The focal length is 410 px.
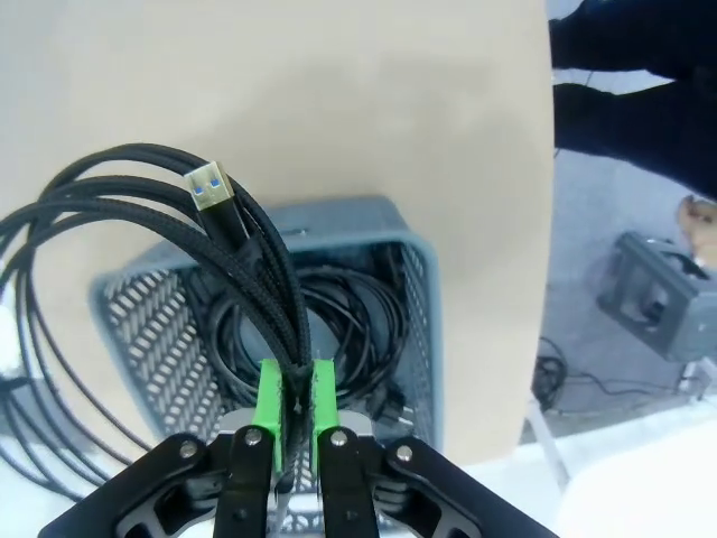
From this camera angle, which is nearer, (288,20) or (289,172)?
(288,20)

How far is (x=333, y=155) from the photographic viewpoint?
316 millimetres

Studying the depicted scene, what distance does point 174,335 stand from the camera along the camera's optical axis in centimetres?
33.2

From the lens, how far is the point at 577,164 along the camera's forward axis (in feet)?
3.747

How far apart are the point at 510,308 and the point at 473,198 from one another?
119 millimetres

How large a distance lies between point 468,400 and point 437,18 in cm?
37.7

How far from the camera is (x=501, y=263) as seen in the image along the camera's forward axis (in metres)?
0.358

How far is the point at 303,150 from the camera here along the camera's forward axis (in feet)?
1.028

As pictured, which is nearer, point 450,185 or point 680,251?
point 450,185

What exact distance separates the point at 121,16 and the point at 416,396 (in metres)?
0.441

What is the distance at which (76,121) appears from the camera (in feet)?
0.957

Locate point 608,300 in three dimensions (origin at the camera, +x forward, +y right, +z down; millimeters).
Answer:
(1345, 947, 81)

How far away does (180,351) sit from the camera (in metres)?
0.339

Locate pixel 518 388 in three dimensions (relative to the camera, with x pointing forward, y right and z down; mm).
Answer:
(423, 178, 122)

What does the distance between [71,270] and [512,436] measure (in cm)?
54.4

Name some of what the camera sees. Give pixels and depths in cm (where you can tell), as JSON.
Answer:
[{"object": "shiny metal plug", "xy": [206, 185], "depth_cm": 11.4}, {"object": "cable", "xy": [258, 290]}]

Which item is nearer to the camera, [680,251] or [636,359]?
[680,251]

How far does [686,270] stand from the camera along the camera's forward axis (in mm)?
1028
